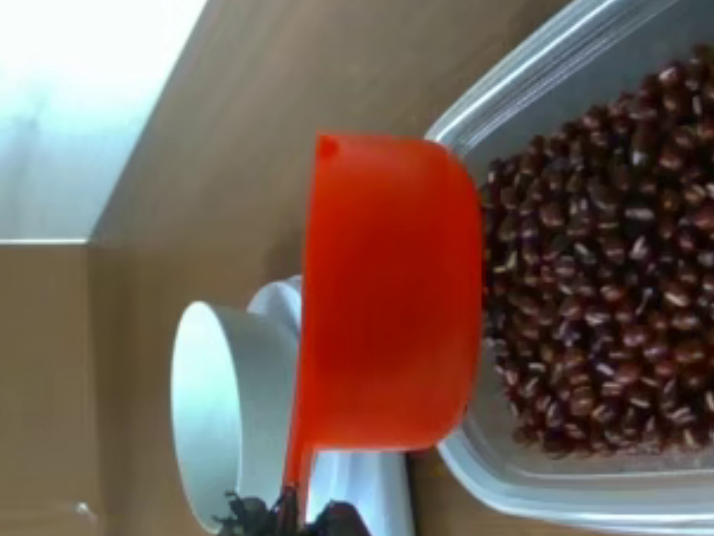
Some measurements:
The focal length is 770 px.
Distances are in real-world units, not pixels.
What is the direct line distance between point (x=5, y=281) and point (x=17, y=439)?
9.6 inches
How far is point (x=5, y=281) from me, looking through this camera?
45.9 inches
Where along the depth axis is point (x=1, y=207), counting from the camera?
41.4 inches
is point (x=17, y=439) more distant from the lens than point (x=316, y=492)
Yes
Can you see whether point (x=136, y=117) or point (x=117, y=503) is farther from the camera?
Point (x=117, y=503)
